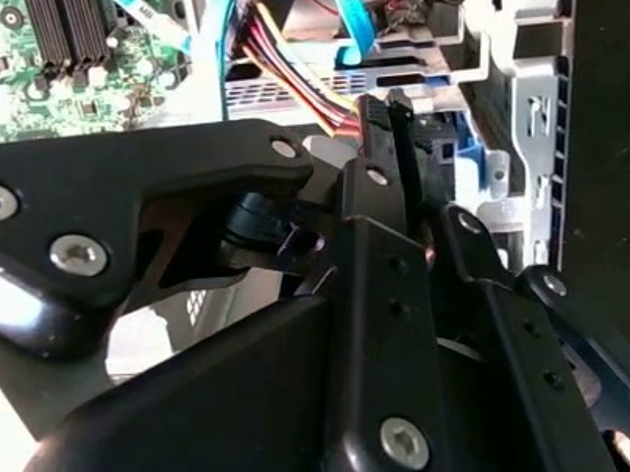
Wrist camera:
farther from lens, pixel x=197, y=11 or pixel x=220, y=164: pixel x=197, y=11
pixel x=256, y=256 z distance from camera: 11.4 centimetres
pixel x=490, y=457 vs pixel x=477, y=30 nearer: pixel x=490, y=457
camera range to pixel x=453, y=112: 19.3 centimetres
